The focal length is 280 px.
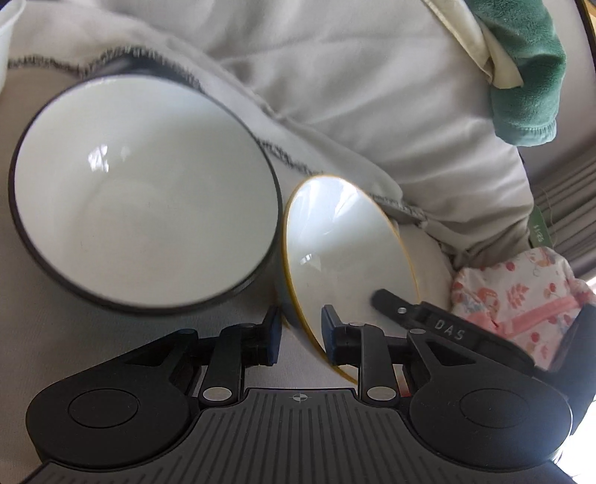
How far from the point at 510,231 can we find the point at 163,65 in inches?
28.65

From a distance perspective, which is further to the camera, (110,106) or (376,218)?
(376,218)

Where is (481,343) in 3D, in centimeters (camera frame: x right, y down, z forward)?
(9.8, 5.3, 11.9)

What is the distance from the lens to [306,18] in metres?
0.235

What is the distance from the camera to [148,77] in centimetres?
12.4

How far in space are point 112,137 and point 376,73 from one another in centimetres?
30.9

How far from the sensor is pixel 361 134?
1.241ft

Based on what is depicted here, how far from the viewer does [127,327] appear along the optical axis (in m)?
0.130

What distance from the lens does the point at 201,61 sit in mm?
251

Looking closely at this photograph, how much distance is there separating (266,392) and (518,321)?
1.922 feet

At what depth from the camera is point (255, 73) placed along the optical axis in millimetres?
289

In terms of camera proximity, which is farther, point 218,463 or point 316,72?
point 316,72

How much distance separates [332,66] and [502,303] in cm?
52.0

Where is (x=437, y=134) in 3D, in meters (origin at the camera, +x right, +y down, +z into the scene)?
(0.213, -0.172, 0.370)

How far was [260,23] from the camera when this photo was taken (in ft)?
0.763

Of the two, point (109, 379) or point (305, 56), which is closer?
point (109, 379)

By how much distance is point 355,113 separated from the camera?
348 millimetres
